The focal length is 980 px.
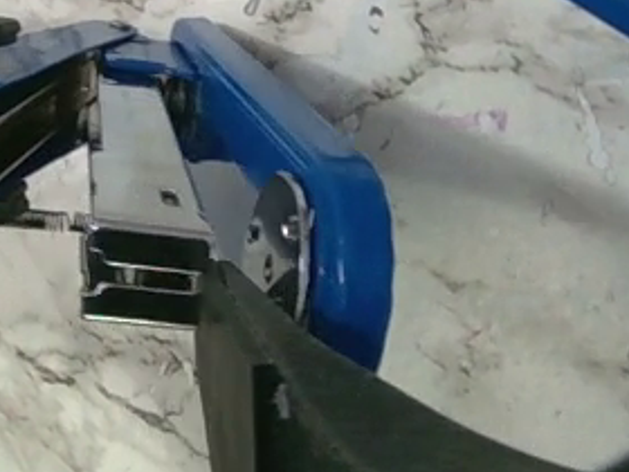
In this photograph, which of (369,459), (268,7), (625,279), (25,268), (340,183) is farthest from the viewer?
(25,268)

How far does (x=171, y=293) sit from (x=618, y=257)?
0.103 m

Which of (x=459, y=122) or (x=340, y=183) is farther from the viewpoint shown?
(x=459, y=122)

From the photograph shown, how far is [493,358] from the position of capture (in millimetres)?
226

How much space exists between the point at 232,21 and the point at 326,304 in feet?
0.447

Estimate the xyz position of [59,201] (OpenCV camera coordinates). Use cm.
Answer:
(-8.1, -1.1, 30.4)

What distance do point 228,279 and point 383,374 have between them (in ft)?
0.379

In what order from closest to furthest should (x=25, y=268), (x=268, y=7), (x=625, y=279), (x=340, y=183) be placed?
(x=340, y=183) → (x=625, y=279) → (x=268, y=7) → (x=25, y=268)

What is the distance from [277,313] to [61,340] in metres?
0.206

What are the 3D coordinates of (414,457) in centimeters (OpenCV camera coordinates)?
(0.7, 1.7, 7.9)

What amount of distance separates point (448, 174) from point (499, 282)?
26mm

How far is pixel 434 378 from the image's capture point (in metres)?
0.235

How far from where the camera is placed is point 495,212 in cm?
22.3

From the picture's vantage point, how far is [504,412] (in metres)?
0.226

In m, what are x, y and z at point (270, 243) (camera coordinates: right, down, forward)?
(-0.007, 0.001, 0.155)

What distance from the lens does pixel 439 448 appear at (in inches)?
3.24

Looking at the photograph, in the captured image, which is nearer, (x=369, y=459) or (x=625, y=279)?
(x=369, y=459)

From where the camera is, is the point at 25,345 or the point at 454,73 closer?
the point at 454,73

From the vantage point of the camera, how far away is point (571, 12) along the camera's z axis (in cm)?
21.0

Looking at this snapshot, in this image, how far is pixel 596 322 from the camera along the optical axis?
0.213m

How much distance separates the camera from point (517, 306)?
222 mm

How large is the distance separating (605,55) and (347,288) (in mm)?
94

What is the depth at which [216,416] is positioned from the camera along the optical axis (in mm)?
133
